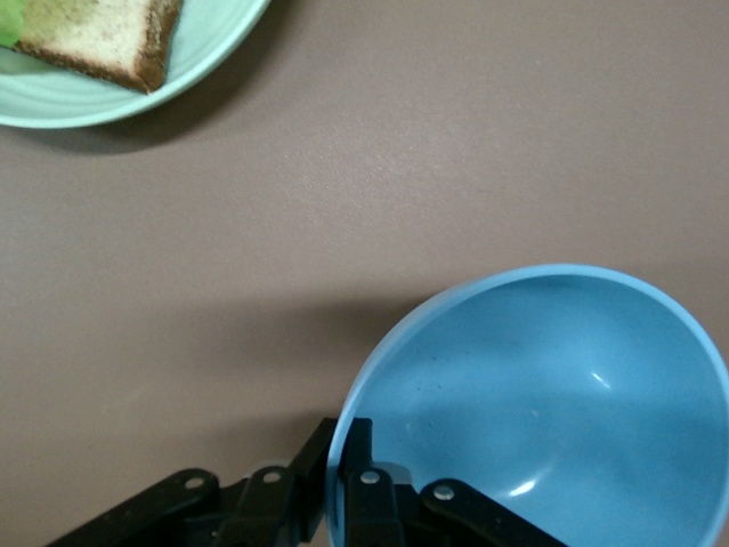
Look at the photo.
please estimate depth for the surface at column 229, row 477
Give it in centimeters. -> Roughly 19.9 centimeters.
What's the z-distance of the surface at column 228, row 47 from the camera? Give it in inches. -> 6.2 inches.
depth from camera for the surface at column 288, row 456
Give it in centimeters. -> The camera is 19.6 centimeters from the surface at column 288, row 456.
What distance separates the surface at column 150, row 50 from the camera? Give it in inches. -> The surface at column 150, row 50 sits about 6.6 inches away.
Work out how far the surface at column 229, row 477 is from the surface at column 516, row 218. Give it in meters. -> Just about 0.170 meters.
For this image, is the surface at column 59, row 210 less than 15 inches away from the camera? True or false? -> True
